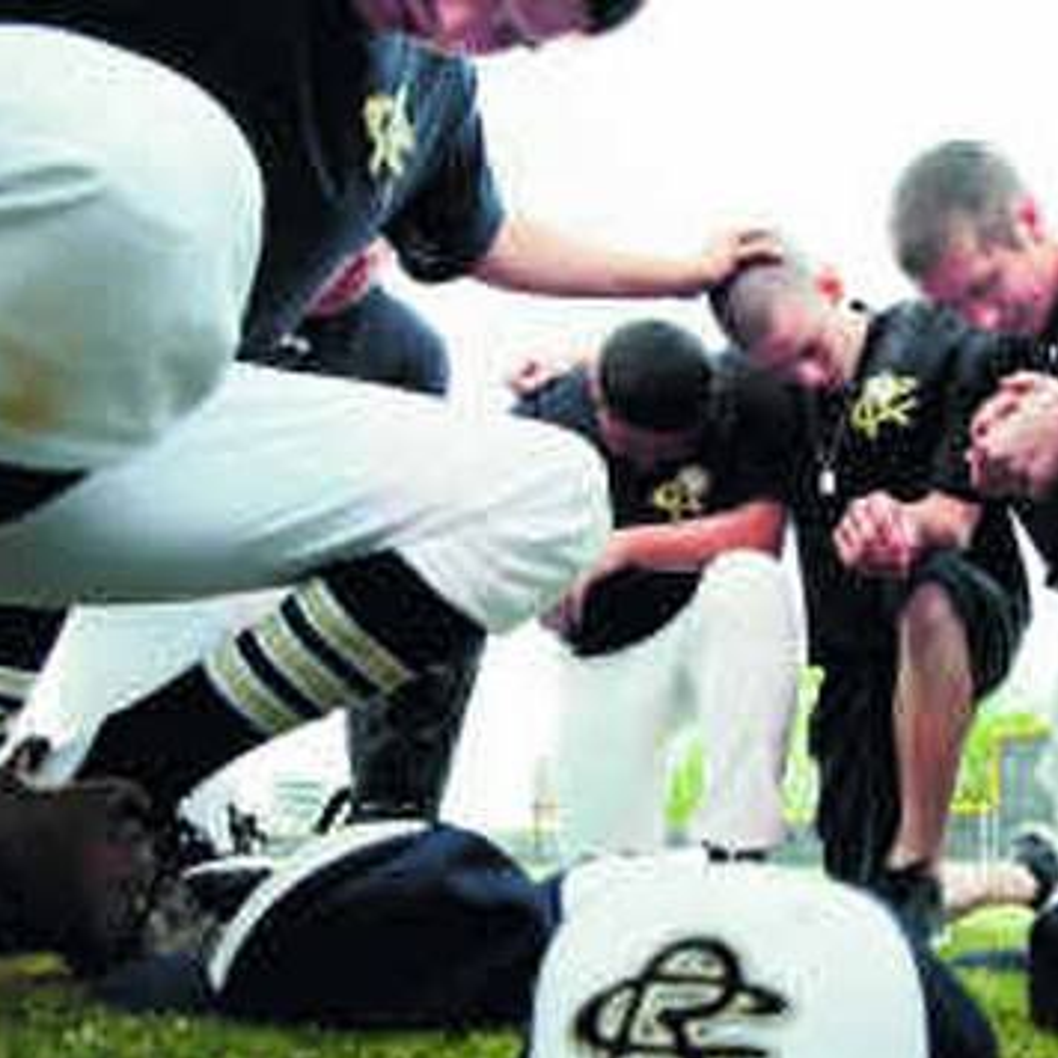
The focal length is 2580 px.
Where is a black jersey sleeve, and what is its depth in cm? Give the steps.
Pixel: (450, 188)
Edges: (438, 277), (468, 63)
Span in pixels = √((468 − 438)² + (277 − 63)²) = 216 px
Real span ≈ 19.5 cm
Depth = focal length × real span ÷ span in pixels = 2580 × 19.5 ÷ 216 = 232.9 cm
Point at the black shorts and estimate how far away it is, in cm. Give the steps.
Pixel: (875, 714)
Edges: (824, 866), (982, 569)
Span in pixels = √((982 − 824)² + (866 − 569)²) = 336 px
Real span ≈ 41.4 cm
Depth = focal length × real span ÷ span in pixels = 2580 × 41.4 ÷ 336 = 317.9 cm
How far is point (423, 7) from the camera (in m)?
1.942
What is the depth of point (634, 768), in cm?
330.5
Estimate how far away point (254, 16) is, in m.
1.893
